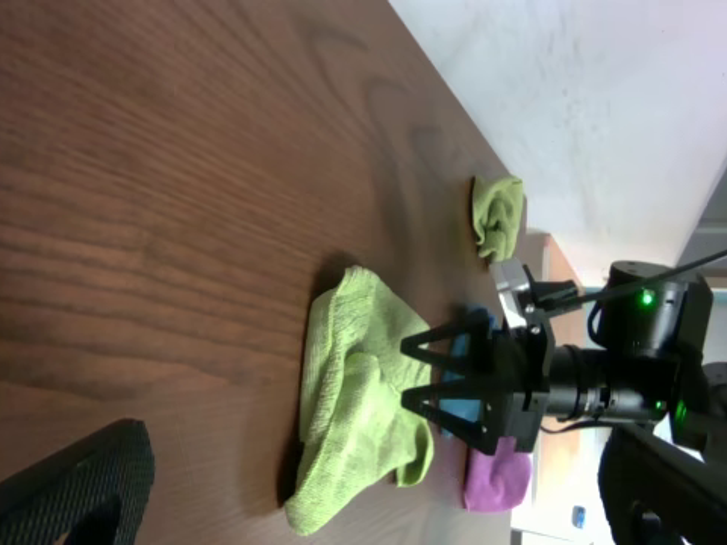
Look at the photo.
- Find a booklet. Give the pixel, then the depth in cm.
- I'd need a view that shows the booklet, and this one doesn't.
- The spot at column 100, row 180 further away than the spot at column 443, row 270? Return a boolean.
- False
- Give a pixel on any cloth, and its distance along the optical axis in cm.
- column 355, row 377, 36.4 cm
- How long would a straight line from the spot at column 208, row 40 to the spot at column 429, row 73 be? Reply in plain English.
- The distance is about 35.7 cm.
